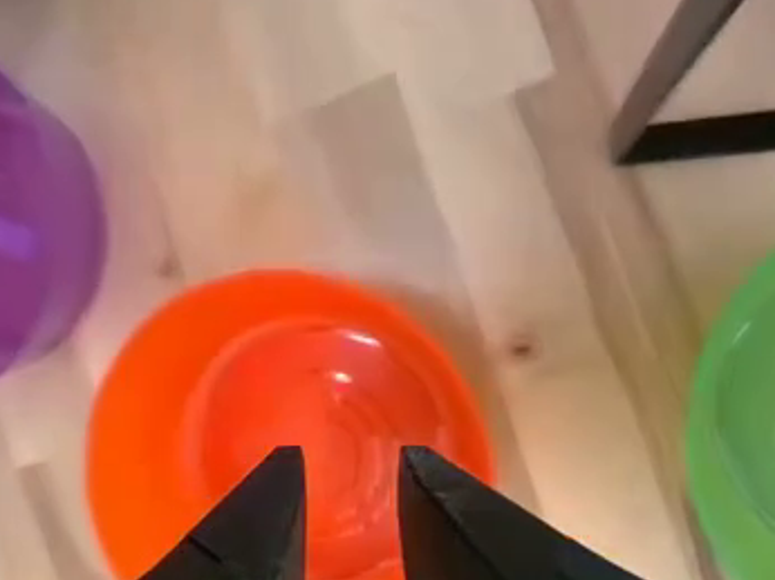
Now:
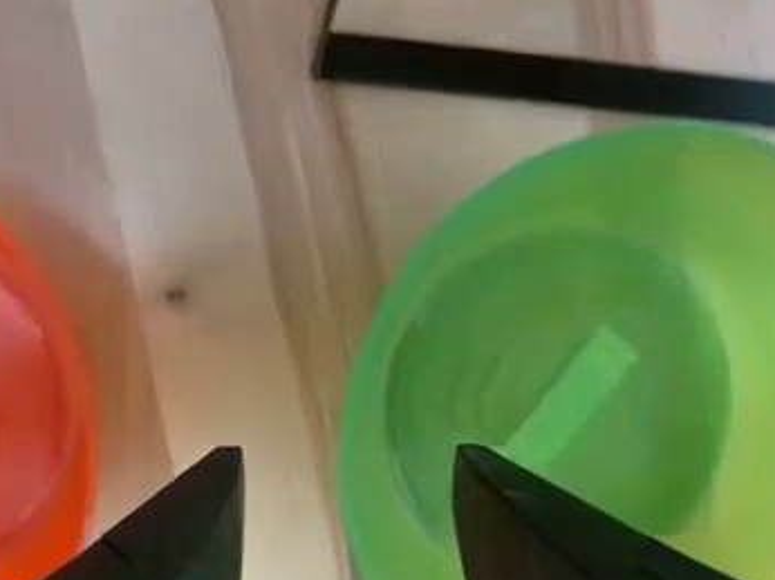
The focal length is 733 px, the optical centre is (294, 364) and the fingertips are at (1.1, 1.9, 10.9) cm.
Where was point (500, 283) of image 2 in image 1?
out of view
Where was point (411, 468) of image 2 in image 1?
[749, 474]
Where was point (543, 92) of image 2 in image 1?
out of view
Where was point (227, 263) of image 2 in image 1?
[560, 321]
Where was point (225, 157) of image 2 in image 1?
[549, 242]
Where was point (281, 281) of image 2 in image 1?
[607, 330]
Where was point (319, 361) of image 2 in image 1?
[649, 393]
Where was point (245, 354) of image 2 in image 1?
[584, 392]
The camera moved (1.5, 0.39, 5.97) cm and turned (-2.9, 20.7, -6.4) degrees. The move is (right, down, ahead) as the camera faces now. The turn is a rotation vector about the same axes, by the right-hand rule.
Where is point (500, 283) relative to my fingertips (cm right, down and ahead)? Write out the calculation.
Match in image 1: out of view, so can't triangulate
Depth by eye ≈ 17.0 cm
Right of the camera = (x − centre x) × depth / focal length = (500 − 294) × 17.0 / 733 = 4.8 cm
Down from the camera = (y − centre y) × depth / focal length = (283 − 364) × 17.0 / 733 = -1.9 cm
From the fingertips = (right, down, depth) − fingertips = (4.8, -1.9, 17.0) − (1.1, 1.9, 10.9) = (3.7, -3.8, 6.1) cm
Would closing now pinch that exact spot? no
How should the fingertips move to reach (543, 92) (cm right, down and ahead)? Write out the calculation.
Match in image 1: out of view, so can't triangulate
Depth by eye ≈ 17.0 cm
Right of the camera = (x − centre x) × depth / focal length = (543 − 294) × 17.0 / 733 = 5.8 cm
Down from the camera = (y − centre y) × depth / focal length = (92 − 364) × 17.0 / 733 = -6.3 cm
From the fingertips = (right, down, depth) − fingertips = (5.8, -6.3, 17.0) − (1.1, 1.9, 10.9) = (4.7, -8.2, 6.1) cm
Would closing now pinch that exact spot? no
